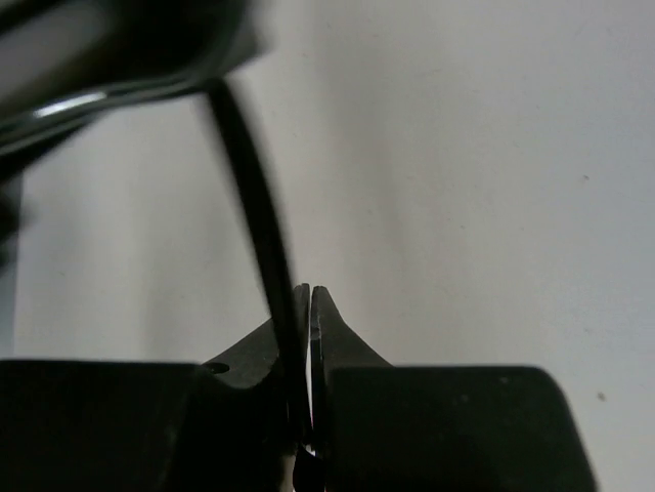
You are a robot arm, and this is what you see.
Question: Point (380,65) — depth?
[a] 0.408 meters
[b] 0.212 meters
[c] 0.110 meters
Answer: [a]

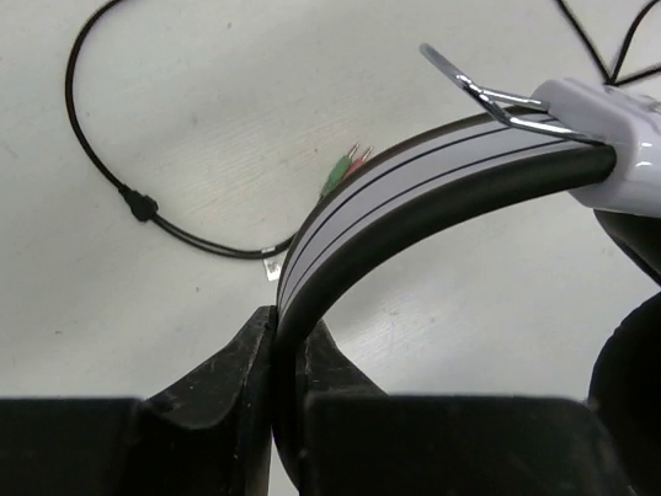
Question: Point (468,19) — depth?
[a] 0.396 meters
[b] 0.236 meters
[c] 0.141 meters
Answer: [a]

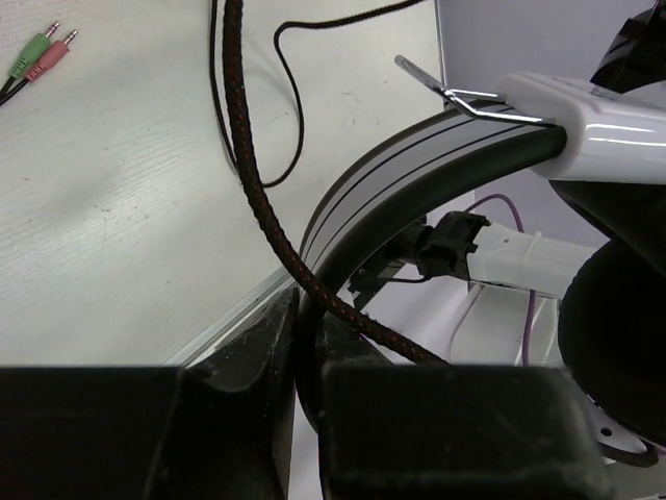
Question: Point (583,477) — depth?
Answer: 0.028 meters

